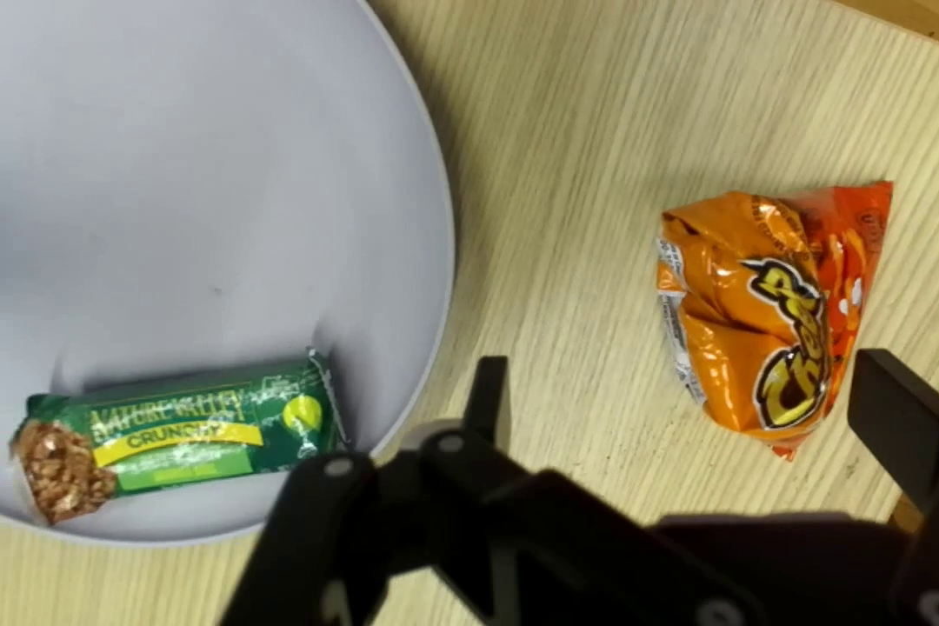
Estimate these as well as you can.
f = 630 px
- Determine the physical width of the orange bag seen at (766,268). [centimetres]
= 7.6
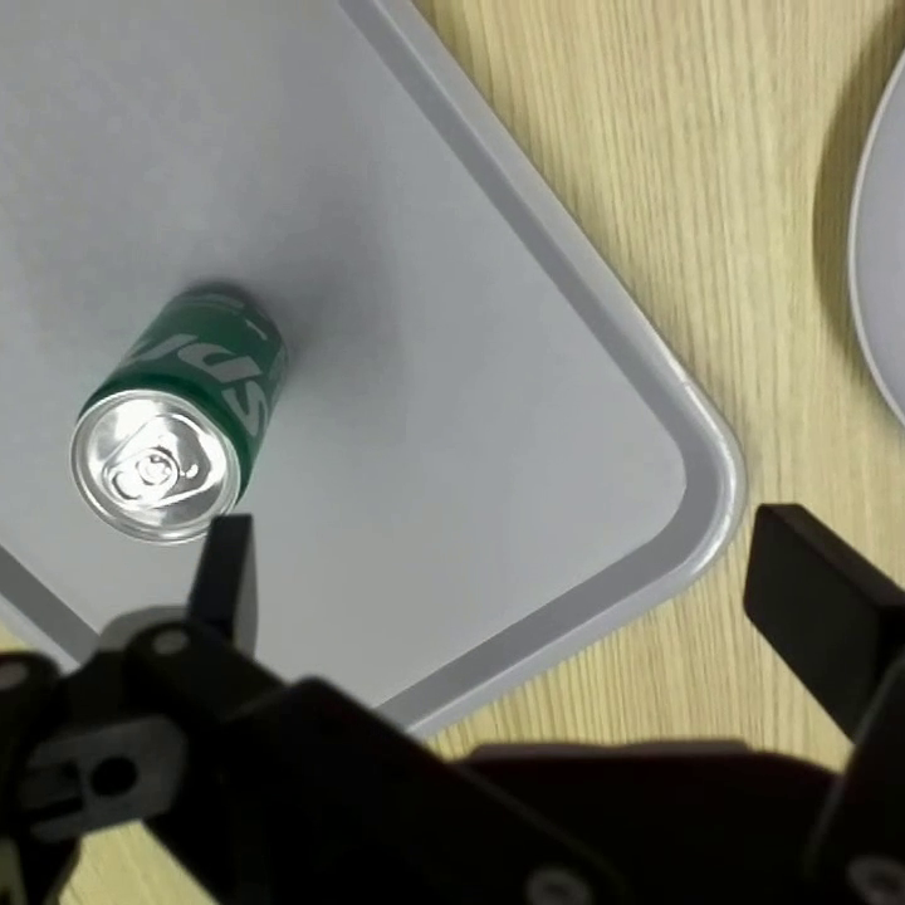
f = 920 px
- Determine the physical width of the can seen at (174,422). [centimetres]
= 5.3
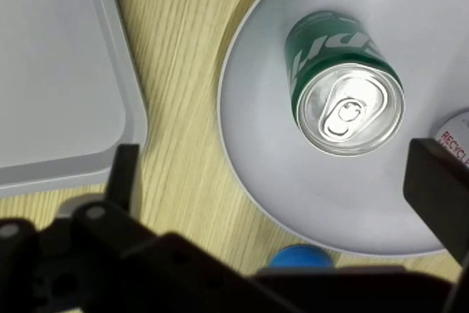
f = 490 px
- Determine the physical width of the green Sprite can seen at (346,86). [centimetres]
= 5.4
